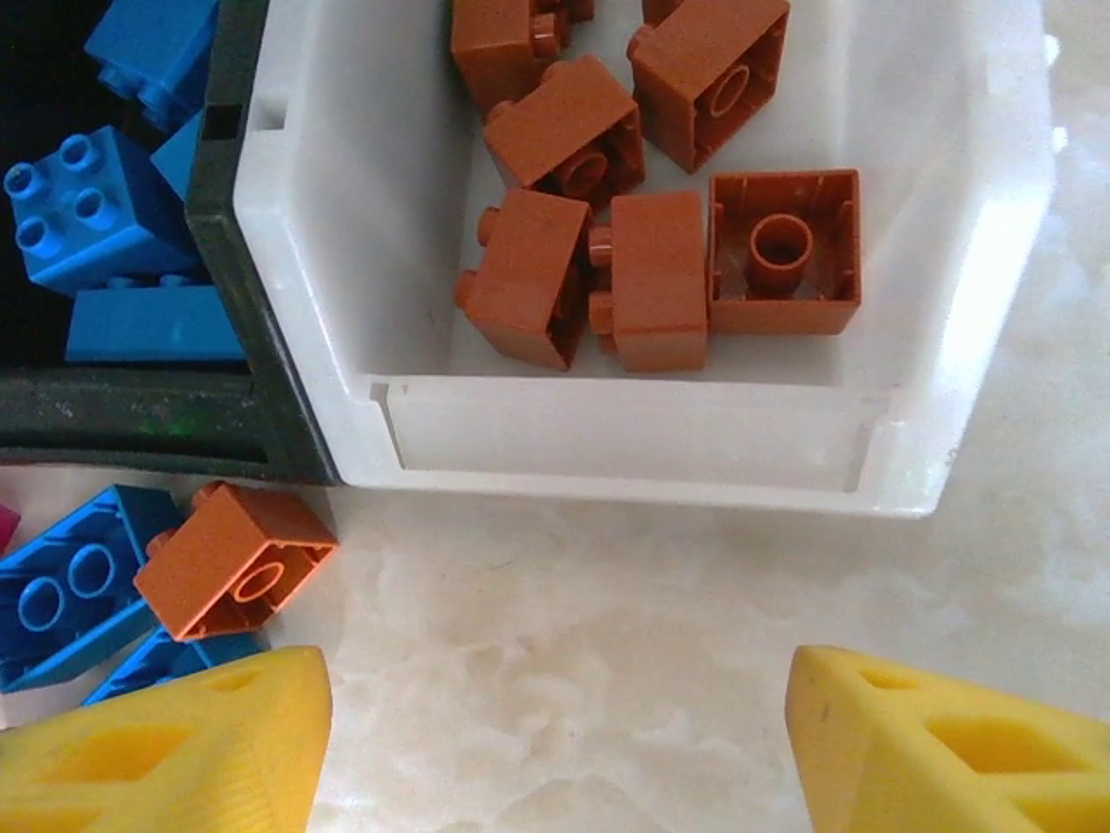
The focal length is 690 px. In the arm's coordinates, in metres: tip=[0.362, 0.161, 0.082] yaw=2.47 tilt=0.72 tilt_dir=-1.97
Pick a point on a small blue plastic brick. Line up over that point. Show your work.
Small blue plastic brick: at (71, 603)
Spot straight below the gripper: (625, 642)
Gap right in the picture ≈ -0.136 m
Gap up in the picture ≈ 0.009 m
Picture right, in the arm's axes = (cos(yaw), sin(yaw)) = (cos(2.47), sin(2.47)) = (-0.783, 0.622)
Picture up, in the arm's axes = (-sin(yaw), cos(yaw)) = (-0.622, -0.783)
Move = gap right × picture right + gap up × picture up = -0.136 × (-0.783, 0.622) + 0.009 × (-0.622, -0.783) = (0.101, -0.092) m
New position = tip + move = (0.362, 0.161) + (0.101, -0.092) = (0.463, 0.069) m
Length of the move = √(0.101² + (-0.092)²) = 0.137 m
Lined up to begin with (within 0.02 m)? 0.137 ≥ 0.02, so no
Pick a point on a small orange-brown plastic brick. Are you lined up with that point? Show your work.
Small orange-brown plastic brick: at (706, 65)
Spot straight below the gripper: (625, 642)
Gap right in the picture ≈ 0.026 m
Gap up in the picture ≈ 0.124 m
Picture right, in the arm's axes = (cos(yaw), sin(yaw)) = (cos(2.47), sin(2.47)) = (-0.783, 0.622)
Picture up, in the arm's axes = (-sin(yaw), cos(yaw)) = (-0.622, -0.783)
Move = gap right × picture right + gap up × picture up = 0.026 × (-0.783, 0.622) + 0.124 × (-0.622, -0.783) = (-0.097, -0.081) m
New position = tip + move = (0.362, 0.161) + (-0.097, -0.081) = (0.265, 0.080) m
Length of the move = √((-0.097)² + (-0.081)²) = 0.126 m
Lined up (within 0.02 m)? 0.126 ≥ 0.02, so no
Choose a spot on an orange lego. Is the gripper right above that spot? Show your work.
Orange lego: at (649, 320)
Spot straight below the gripper: (625, 642)
Gap right in the picture ≈ 0.011 m
Gap up in the picture ≈ 0.066 m
Picture right, in the arm's axes = (cos(yaw), sin(yaw)) = (cos(2.47), sin(2.47)) = (-0.783, 0.622)
Picture up, in the arm's axes = (-sin(yaw), cos(yaw)) = (-0.622, -0.783)
Move = gap right × picture right + gap up × picture up = 0.011 × (-0.783, 0.622) + 0.066 × (-0.622, -0.783) = (-0.050, -0.045) m
New position = tip + move = (0.362, 0.161) + (-0.050, -0.045) = (0.312, 0.116) m
Length of the move = √((-0.050)² + (-0.045)²) = 0.067 m
Lined up (within 0.02 m)? 0.067 ≥ 0.02, so no
